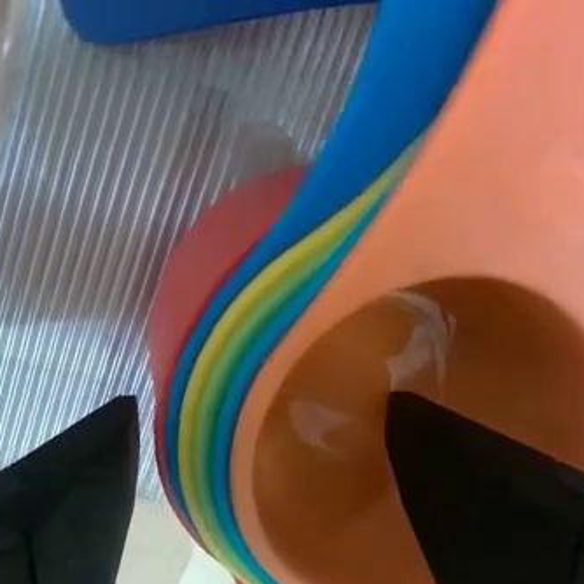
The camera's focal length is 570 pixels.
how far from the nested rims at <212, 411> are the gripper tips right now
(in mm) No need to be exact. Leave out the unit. 30
